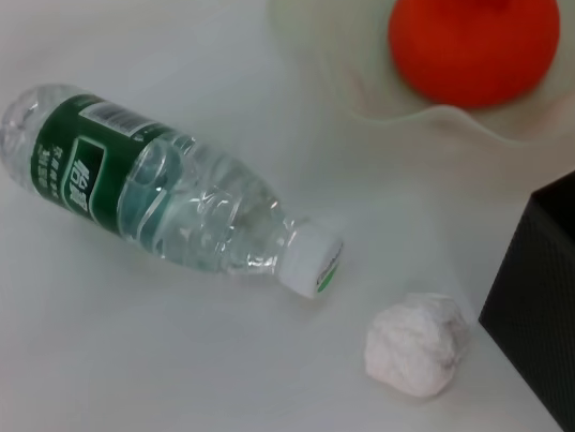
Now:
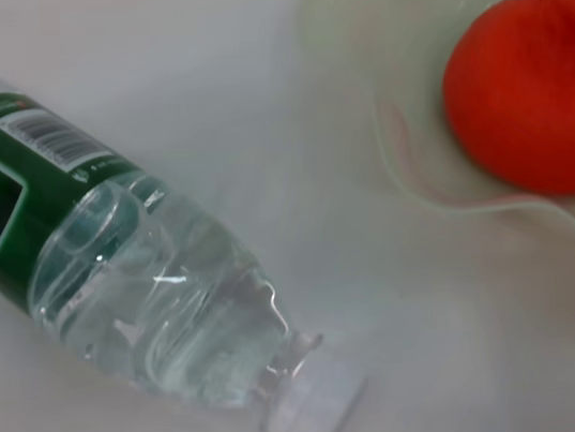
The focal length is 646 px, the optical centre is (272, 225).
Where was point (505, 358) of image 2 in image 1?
[449, 226]
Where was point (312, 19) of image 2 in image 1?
[289, 8]
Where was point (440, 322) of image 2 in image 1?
[401, 209]
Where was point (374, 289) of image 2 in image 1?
[352, 194]
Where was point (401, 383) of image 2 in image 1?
[376, 252]
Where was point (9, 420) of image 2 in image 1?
[116, 310]
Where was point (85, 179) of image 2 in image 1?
[141, 139]
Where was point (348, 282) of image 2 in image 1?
[334, 192]
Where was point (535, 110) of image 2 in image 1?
[448, 48]
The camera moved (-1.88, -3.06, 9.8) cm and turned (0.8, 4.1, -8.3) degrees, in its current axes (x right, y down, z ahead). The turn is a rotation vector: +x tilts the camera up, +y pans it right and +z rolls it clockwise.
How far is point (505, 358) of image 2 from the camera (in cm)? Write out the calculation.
In image 1: (449, 226)
Lens distortion: small
With the camera's turn undone = (449, 226) rotated by (-0.8, -4.1, 8.3) degrees = (398, 257)
Parallax in x = 398 - 505 = -107 px
Pixels from centre = 398 - 272 = 126 px
Depth = (focal length · move right - pixels from centre · move ahead) / parallax = (646 · (-1.88) - 126 · 9.8) / (-107) = (-1214.48 - 1234.8) / (-107) = -2449.28 / (-107) = 22.9 cm
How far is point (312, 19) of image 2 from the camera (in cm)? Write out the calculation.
In image 1: (289, 8)
Lens distortion: small
With the camera's turn undone = (289, 8) rotated by (-0.8, -4.1, 8.3) degrees = (273, 20)
Parallax in x = 273 - 312 = -39 px
Pixels from centre = 273 - 272 = 1 px
Depth = (focal length · move right - pixels from centre · move ahead) / parallax = (646 · (-1.88) - 1 · 9.8) / (-39) = (-1214.48 - 9.8) / (-39) = -1224.28 / (-39) = 31.4 cm
